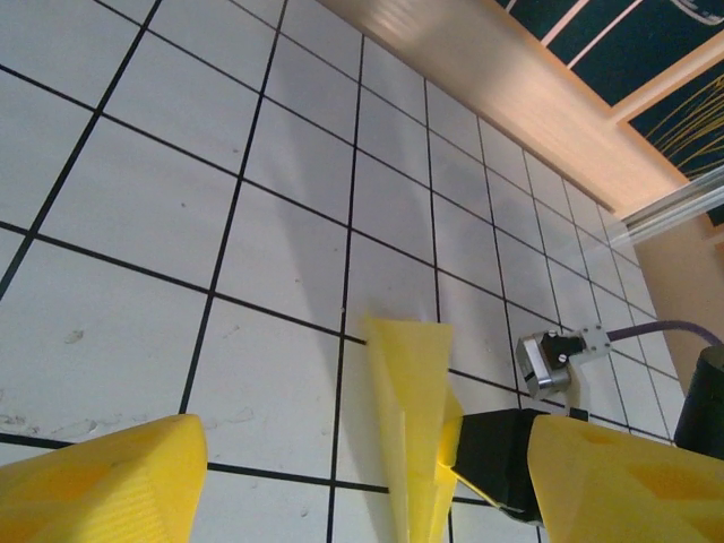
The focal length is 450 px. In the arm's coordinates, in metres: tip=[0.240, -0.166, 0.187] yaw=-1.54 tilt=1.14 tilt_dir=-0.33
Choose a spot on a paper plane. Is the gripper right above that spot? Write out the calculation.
Paper plane: at (413, 430)
Spot straight below the gripper: (142, 499)
Offset right in the picture ~ 0.148 m
Offset up in the picture ~ 0.046 m
Picture right, in the arm's axes = (cos(yaw), sin(yaw)) = (cos(-1.54), sin(-1.54)) = (0.031, -1.000)
Picture up, in the arm's axes = (-sin(yaw), cos(yaw)) = (1.000, 0.031)
Move = offset right * picture right + offset up * picture up = 0.148 * (0.031, -1.000) + 0.046 * (1.000, 0.031) = (0.051, -0.147) m
New position = tip + move = (0.240, -0.166) + (0.051, -0.147) = (0.291, -0.313) m
Length of the move = sqrt(0.051**2 + (-0.147)**2) = 0.156 m
Lined up (within 0.02 m)? 0.156 >= 0.02, so no
